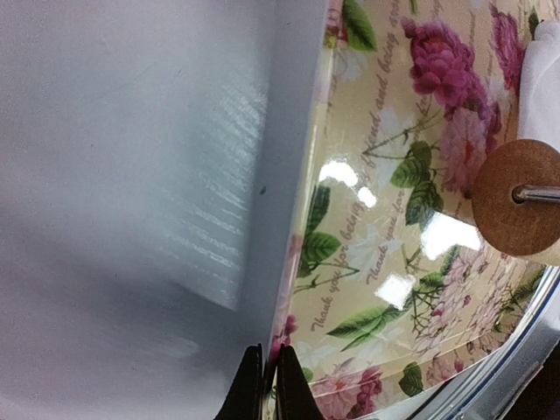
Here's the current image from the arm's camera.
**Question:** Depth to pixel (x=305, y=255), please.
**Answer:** 8.8 cm.

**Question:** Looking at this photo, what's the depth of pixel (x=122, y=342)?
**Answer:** 8.1 cm.

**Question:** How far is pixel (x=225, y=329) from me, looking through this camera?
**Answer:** 8.9 cm.

